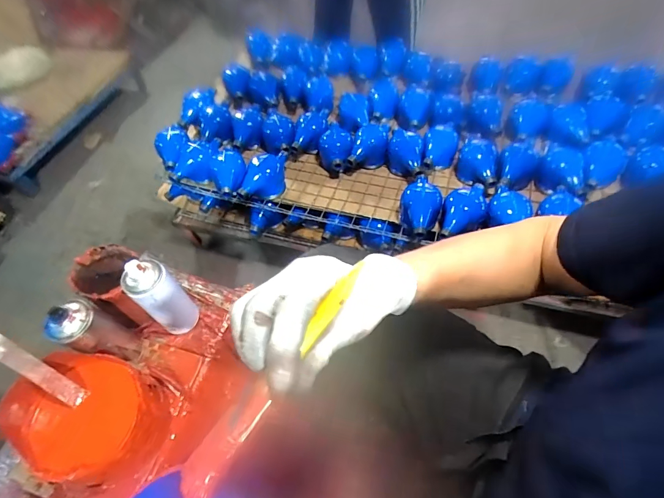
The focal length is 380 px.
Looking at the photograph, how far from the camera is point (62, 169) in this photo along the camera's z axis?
128.2 cm

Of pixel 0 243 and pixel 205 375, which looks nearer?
pixel 205 375

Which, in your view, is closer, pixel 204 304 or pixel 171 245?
pixel 204 304

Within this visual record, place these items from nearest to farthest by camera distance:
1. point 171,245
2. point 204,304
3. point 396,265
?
point 396,265 < point 204,304 < point 171,245

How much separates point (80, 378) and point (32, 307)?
63.1 cm

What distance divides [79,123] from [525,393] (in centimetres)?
152.3

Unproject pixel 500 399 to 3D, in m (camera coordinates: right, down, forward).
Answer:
(0.198, 0.178, 0.444)

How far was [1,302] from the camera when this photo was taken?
1.010 meters

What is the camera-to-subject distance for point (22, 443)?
19.46 inches

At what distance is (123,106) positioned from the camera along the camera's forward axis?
4.603 ft

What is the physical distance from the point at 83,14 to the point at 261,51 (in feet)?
3.658

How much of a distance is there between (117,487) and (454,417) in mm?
483

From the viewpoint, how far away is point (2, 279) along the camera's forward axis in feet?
3.443

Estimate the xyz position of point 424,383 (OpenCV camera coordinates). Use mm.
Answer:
(112, 162, 456)

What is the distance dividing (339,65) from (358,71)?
6.8 centimetres

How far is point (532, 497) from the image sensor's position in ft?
0.919

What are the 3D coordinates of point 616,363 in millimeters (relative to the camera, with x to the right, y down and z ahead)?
(194, 78, 257)

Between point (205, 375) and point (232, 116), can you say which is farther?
point (232, 116)

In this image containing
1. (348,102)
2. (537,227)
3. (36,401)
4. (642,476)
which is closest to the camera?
(642,476)

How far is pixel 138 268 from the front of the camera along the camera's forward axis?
1.821ft

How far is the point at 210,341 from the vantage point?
2.169 feet

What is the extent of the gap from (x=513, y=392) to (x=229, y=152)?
72.3 cm

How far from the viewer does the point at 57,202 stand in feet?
3.953
